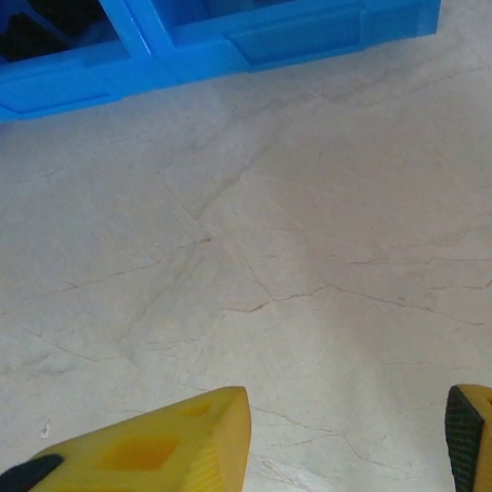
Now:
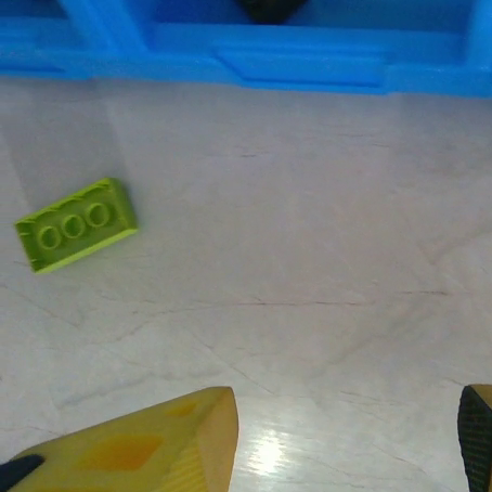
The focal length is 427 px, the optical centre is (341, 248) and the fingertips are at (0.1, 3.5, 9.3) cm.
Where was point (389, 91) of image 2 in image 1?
[120, 97]
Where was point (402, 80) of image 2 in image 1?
[115, 83]
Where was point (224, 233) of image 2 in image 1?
[39, 238]
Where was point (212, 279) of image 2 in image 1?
[34, 277]
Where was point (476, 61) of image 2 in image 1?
[136, 50]
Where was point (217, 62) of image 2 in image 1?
out of view
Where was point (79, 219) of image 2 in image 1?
out of view
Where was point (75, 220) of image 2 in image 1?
out of view
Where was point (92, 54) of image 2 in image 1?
out of view
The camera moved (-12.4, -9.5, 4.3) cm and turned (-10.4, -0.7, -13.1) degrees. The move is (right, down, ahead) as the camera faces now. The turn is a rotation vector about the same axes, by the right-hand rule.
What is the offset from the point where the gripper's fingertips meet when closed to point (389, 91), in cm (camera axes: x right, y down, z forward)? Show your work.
Same point in image 1: (120, 97)
Lens distortion: small
Corrected for the turn = (120, 97) rotated by (10.4, 0.7, 13.1) degrees = (158, -47)
Disparity in x = 158 - 389 = -231 px
Pixels from centre = 158 - 341 = -183 px
Depth = (focal length * move right - pixels from centre * move ahead) / disparity = (427 * (-12.4) - (-183) * 4.3) / (-231) = (-5294.8 - (-786.9)) / (-231) = -4507.9 / (-231) = 19.5 cm
Right of the camera = (x - centre x) * depth / focal length = (389 - 341) * 19.5 / 427 = 2.2 cm
Down from the camera = (y - centre y) * depth / focal length = (91 - 248) * 19.5 / 427 = -7.2 cm
Offset = (right, down, depth) - fingertips = (2.2, -7.2, 19.5) - (0.1, 3.5, 9.3) = (2.1, -10.7, 10.2) cm
Would closing now pinch that exact spot? no
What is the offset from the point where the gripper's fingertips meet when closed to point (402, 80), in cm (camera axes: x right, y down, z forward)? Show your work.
Same point in image 1: (115, 83)
Lens distortion: small
Corrected for the turn = (115, 83) rotated by (10.4, 0.7, 13.1) degrees = (155, -65)
Disparity in x = 155 - 402 = -247 px
Pixels from centre = 155 - 341 = -186 px
Depth = (focal length * move right - pixels from centre * move ahead) / disparity = (427 * (-12.4) - (-186) * 4.3) / (-247) = (-5294.8 - (-799.8)) / (-247) = -4495 / (-247) = 18.2 cm
Right of the camera = (x - centre x) * depth / focal length = (402 - 341) * 18.2 / 427 = 2.6 cm
Down from the camera = (y - centre y) * depth / focal length = (80 - 248) * 18.2 / 427 = -7.2 cm
Offset = (right, down, depth) - fingertips = (2.6, -7.2, 18.2) - (0.1, 3.5, 9.3) = (2.5, -10.7, 8.9) cm
Would closing now pinch that exact spot? no
